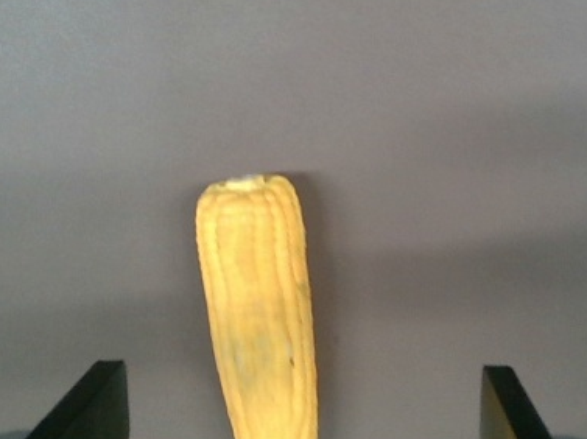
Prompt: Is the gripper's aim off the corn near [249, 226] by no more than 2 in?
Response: Yes

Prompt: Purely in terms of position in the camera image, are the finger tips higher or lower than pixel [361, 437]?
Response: Higher

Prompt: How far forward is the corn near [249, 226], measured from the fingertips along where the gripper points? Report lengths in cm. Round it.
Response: 10 cm

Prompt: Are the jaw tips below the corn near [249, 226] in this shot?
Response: Yes

